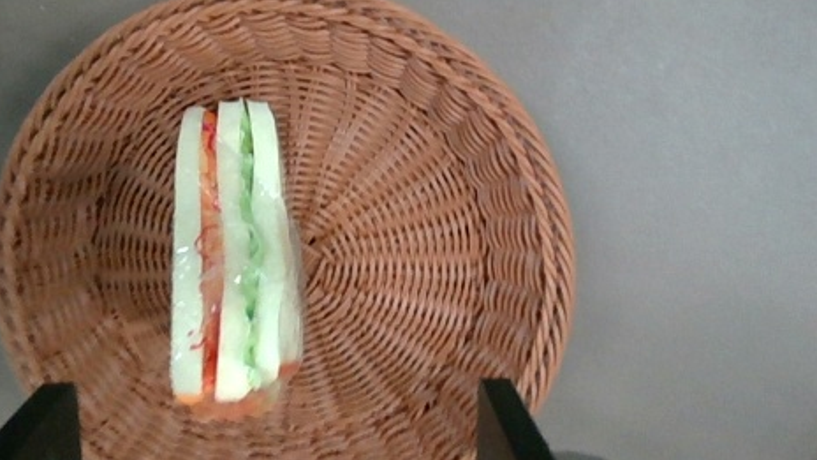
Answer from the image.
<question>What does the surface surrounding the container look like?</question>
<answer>A plain, grey surface.</answer>
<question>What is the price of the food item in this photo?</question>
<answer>The price cannot be determined from the photo.</answer>
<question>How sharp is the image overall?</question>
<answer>Slightly soft and blurry.</answer>
<question>What is the depth value of the basket seen at (x=402, y=261), in inches?</question>
<answer>14.7</answer>
